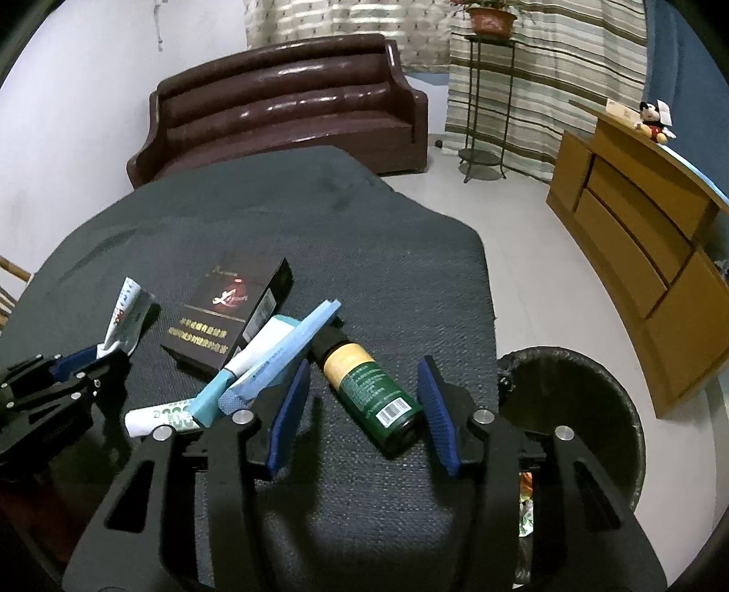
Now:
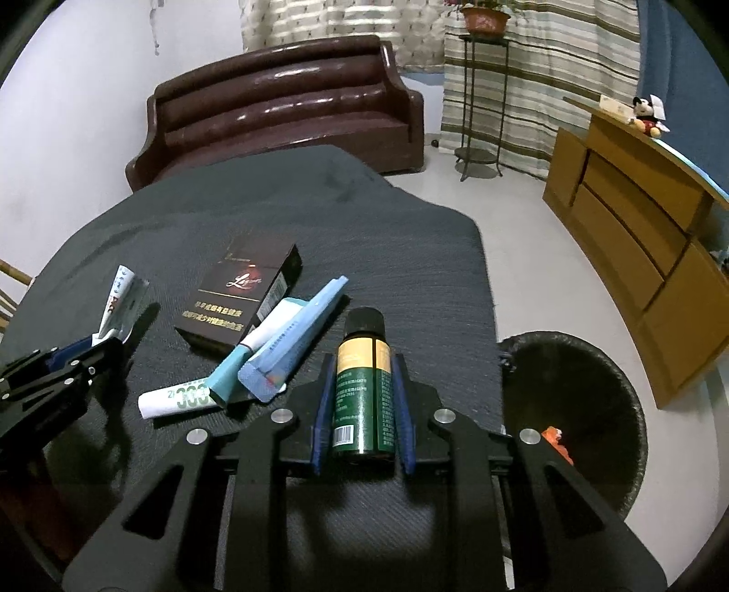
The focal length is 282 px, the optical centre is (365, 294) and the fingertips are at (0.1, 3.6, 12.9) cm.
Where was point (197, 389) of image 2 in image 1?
[182, 410]
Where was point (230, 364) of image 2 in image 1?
[212, 390]
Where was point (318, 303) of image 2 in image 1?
[306, 331]
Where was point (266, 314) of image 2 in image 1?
[253, 335]
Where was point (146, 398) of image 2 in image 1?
[133, 416]
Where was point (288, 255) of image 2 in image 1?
[276, 271]
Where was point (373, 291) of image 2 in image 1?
[367, 311]
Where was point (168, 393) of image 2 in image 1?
[154, 412]
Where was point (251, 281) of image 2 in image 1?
[237, 298]
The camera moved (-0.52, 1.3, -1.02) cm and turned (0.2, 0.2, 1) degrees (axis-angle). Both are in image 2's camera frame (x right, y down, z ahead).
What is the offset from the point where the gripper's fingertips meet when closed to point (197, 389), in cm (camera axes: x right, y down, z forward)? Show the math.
Match in image 1: (182, 410)
Lens distortion: too large to triangulate
Depth ≈ 12.4 cm
Right of the camera ≈ -9.0 cm
Down from the camera ≈ 5.0 cm
From the fingertips = (right, down, depth) − fingertips = (-9.0, 5.0, 12.4) − (0.1, 3.6, 12.9) = (-9.1, 1.4, -0.5) cm
Is that point where the fingertips would close? no
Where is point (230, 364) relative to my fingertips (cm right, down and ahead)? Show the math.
Match in image 1: (212, 390)
Lens distortion: too large to triangulate
Depth ≈ 12.0 cm
Right of the camera ≈ -6.5 cm
Down from the camera ≈ 3.3 cm
From the fingertips = (right, down, depth) − fingertips = (-6.5, 3.3, 12.0) − (0.1, 3.6, 12.9) = (-6.6, -0.3, -0.9) cm
Is that point where the fingertips would close? no
